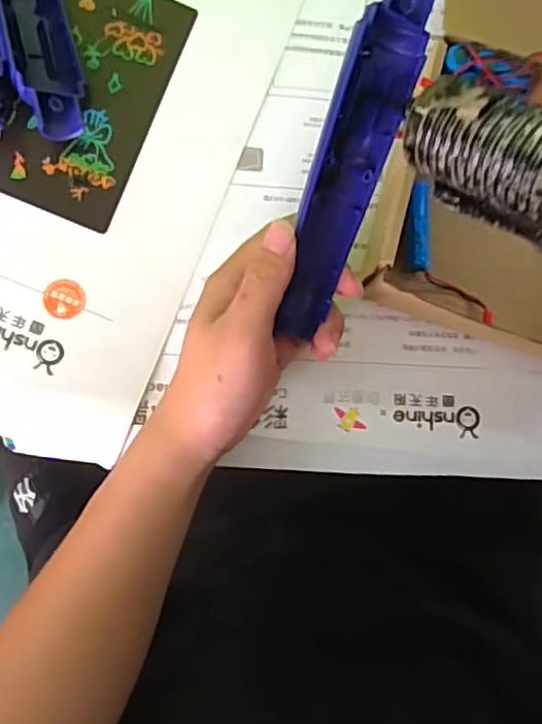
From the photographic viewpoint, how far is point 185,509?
0.327m

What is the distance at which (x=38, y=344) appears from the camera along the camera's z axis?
1.160 feet

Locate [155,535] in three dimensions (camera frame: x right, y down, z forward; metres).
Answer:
(-0.058, 0.087, 0.314)

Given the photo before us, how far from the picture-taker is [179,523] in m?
0.327

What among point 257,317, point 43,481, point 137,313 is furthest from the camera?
point 43,481

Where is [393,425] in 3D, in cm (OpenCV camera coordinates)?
(7.1, 3.8, 37.4)

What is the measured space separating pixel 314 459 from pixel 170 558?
98 mm

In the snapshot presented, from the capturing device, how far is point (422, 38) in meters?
0.295

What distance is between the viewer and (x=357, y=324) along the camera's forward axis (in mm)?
380

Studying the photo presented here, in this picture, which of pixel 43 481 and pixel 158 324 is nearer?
pixel 158 324

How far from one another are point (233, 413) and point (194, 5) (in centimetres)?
25.1

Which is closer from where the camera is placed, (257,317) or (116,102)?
(257,317)

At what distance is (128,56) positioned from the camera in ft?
1.254

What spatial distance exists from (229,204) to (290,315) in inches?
3.56

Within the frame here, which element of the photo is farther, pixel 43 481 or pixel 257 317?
pixel 43 481

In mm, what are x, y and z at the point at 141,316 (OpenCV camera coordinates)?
(-73, -25, 361)

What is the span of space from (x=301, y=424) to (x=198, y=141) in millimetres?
175

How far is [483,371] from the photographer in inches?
15.07

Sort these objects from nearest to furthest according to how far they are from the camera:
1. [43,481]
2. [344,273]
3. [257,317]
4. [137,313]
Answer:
1. [257,317]
2. [344,273]
3. [137,313]
4. [43,481]

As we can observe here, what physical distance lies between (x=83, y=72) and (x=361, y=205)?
0.611ft

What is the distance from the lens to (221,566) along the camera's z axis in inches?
15.88

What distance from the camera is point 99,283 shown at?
0.363 meters

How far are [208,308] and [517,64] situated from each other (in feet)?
0.690
